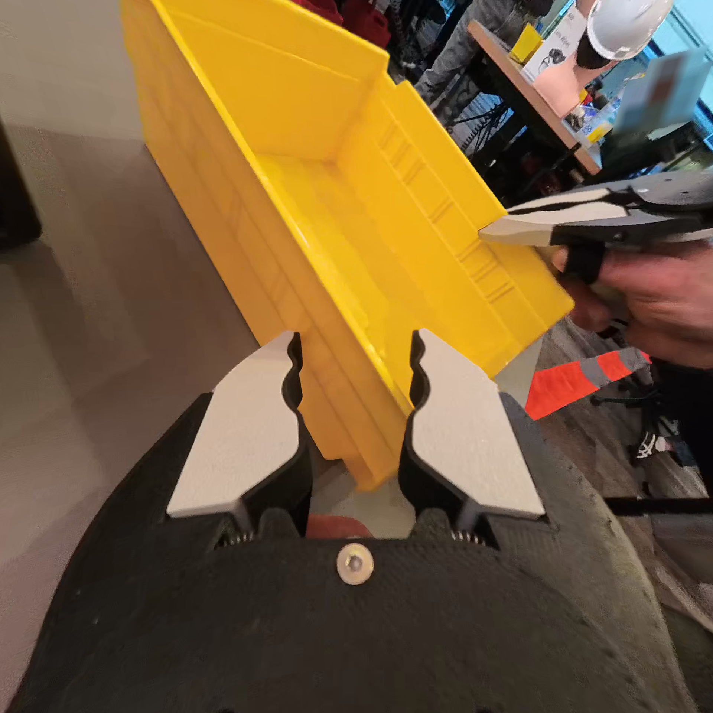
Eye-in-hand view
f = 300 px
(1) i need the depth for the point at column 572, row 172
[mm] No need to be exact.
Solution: 1273 millimeters
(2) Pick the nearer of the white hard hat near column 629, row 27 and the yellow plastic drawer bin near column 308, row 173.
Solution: the yellow plastic drawer bin
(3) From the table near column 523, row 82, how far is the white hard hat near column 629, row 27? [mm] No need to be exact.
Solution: 296 millimeters
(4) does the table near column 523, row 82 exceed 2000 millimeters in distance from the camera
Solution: no
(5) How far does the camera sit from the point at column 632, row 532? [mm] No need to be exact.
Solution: 1609 millimeters
